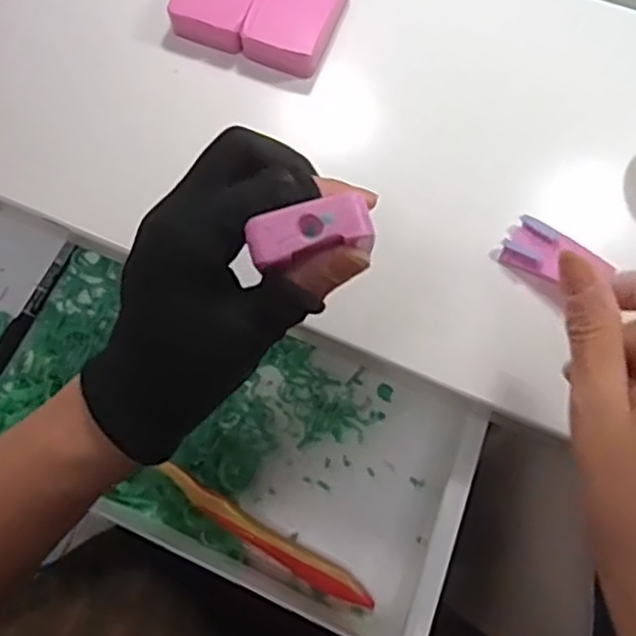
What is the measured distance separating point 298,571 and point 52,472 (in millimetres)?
194

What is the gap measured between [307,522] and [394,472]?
5.9cm

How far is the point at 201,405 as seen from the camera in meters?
0.280

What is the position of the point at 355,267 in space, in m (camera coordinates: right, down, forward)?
(0.013, -0.020, 0.255)

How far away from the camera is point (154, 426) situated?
0.899 feet

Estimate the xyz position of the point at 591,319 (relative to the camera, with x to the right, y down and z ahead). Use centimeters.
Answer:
(10.0, -0.2, 26.7)

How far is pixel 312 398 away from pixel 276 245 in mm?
228

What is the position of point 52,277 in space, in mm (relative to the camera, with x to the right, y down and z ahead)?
(-185, -30, 483)

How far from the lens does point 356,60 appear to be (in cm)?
64.9

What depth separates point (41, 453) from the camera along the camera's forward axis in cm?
29.3

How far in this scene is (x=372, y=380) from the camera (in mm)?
461

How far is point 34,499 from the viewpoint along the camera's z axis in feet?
0.951

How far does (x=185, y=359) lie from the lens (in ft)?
0.886

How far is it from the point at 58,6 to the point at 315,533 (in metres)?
0.355

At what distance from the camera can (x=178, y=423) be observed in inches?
10.97

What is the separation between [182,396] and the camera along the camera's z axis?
0.275m

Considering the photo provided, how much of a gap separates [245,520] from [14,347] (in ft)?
0.624
